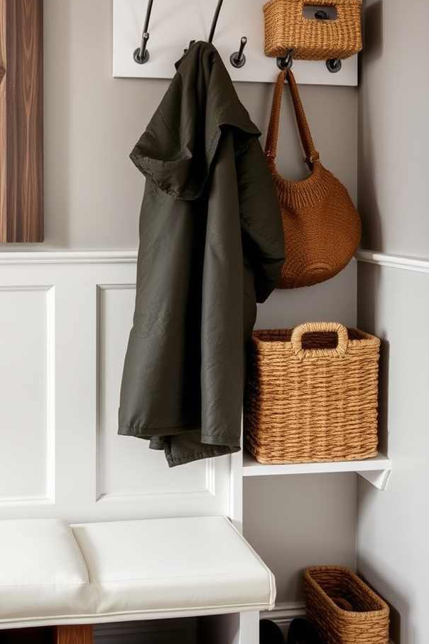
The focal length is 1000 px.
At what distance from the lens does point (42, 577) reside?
6.78ft

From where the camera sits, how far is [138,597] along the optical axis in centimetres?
211

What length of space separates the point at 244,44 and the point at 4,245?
0.80 meters

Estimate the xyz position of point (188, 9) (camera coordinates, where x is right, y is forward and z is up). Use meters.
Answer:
(-0.07, 2.55, 0.80)

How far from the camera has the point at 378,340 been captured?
248 centimetres

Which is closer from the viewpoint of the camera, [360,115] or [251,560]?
[251,560]

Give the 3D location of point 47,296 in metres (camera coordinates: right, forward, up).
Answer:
(-0.42, 2.49, 0.06)

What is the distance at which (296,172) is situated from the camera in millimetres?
2681

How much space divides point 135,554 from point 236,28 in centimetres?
134

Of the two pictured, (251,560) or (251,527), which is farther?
(251,527)

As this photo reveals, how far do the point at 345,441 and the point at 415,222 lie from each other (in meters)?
0.57

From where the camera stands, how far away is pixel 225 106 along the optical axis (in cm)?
229

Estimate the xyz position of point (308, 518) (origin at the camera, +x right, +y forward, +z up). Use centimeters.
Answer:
(26, 278, -55)

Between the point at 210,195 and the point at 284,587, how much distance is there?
1152 mm

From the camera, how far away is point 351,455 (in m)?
2.50

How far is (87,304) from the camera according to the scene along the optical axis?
2.51 m

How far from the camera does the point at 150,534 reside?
2399 mm

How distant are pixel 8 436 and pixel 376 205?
1.11 meters

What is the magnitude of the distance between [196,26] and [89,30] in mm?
272

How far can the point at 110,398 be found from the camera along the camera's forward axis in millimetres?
2552
